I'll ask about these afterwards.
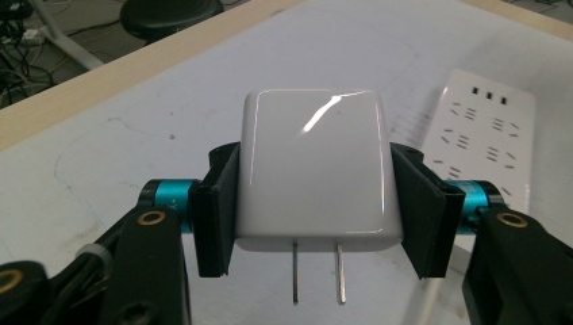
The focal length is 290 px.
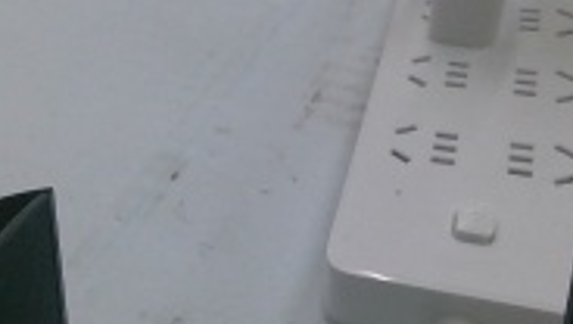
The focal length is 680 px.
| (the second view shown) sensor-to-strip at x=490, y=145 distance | 0.25 metres |
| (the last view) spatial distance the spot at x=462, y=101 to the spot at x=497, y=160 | 0.04 metres |
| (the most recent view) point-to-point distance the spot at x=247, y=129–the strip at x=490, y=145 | 0.11 metres |
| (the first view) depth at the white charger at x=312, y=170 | 0.10 metres |
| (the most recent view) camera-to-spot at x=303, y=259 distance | 0.24 metres |
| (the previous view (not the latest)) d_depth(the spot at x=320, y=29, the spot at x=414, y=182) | 0.36 metres |
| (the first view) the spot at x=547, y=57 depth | 0.44 metres |
